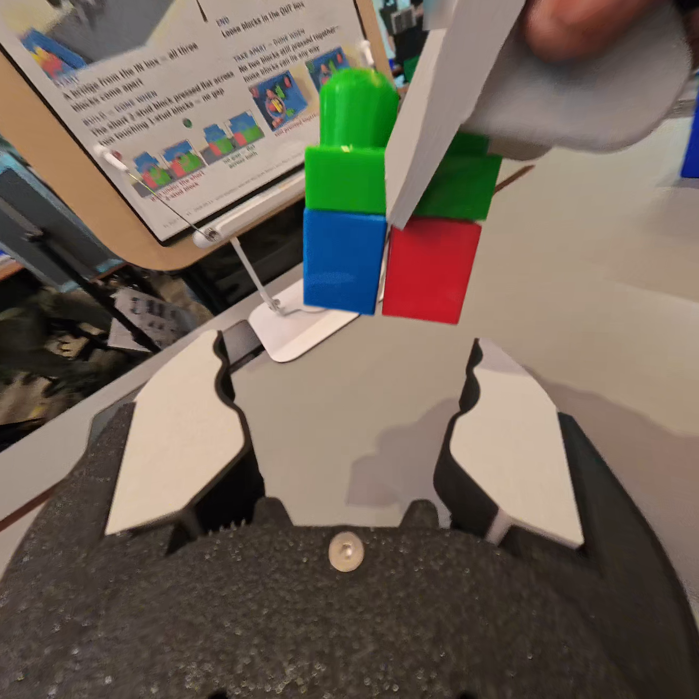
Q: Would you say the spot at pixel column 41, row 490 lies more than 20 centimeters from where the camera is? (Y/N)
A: Y.
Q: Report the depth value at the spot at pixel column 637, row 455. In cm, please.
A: 17.9 centimeters.
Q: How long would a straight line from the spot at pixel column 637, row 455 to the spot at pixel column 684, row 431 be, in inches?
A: 1.3 inches.
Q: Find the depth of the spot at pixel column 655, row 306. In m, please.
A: 0.243 meters.
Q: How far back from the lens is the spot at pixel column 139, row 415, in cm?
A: 7.8 centimeters.
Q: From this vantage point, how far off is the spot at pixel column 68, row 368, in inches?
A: 76.7 inches.
